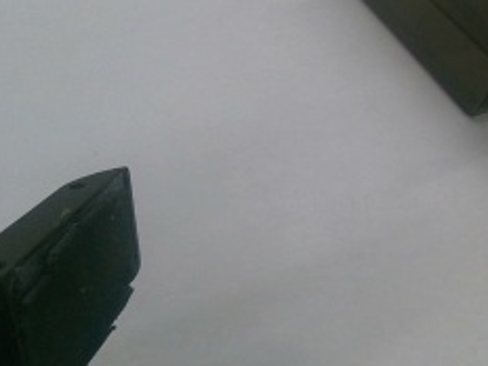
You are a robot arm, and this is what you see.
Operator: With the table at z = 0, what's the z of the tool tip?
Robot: 71 mm
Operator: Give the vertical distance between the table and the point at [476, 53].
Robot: 33 mm
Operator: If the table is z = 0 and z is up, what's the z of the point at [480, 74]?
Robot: 27 mm
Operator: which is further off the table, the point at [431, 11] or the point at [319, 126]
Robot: the point at [431, 11]
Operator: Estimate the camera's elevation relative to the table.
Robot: 157 mm
